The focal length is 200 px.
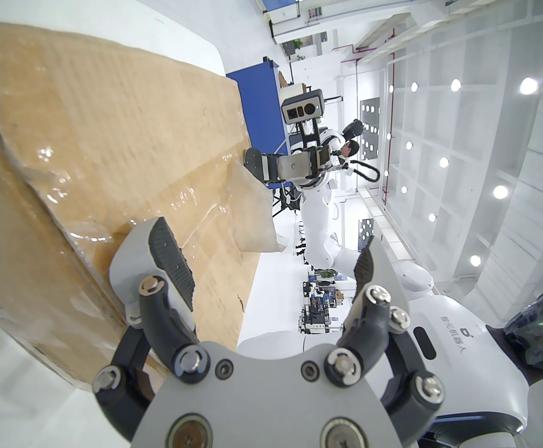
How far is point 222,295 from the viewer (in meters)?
0.187

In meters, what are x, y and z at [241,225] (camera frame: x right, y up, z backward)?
(-0.026, 0.004, -0.240)

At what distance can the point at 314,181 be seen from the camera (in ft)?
1.286

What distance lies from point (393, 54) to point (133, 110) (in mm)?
8427

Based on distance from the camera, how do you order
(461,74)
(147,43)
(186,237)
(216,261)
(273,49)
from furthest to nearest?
(273,49)
(461,74)
(147,43)
(216,261)
(186,237)

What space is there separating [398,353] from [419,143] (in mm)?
6960

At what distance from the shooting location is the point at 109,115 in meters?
0.091

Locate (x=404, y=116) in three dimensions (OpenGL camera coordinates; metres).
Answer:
(4.058, 3.249, -5.616)

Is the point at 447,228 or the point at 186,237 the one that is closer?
the point at 186,237

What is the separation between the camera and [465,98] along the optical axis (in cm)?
368.7

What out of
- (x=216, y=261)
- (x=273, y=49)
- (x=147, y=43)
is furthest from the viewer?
(x=273, y=49)

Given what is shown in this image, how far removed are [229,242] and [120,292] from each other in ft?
0.453

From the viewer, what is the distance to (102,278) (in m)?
0.080

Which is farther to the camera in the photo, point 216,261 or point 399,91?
point 399,91

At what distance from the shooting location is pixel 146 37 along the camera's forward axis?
339 mm

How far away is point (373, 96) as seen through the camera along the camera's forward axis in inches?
242.58

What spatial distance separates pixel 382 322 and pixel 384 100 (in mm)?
8150

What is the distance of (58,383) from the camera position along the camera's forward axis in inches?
6.66

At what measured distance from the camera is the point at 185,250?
143 millimetres

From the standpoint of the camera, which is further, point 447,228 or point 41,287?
point 447,228

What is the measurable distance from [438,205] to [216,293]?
634.7cm

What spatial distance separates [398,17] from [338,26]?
5.205 feet

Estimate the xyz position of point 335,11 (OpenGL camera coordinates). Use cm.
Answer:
(164.4, 497.7, -427.3)
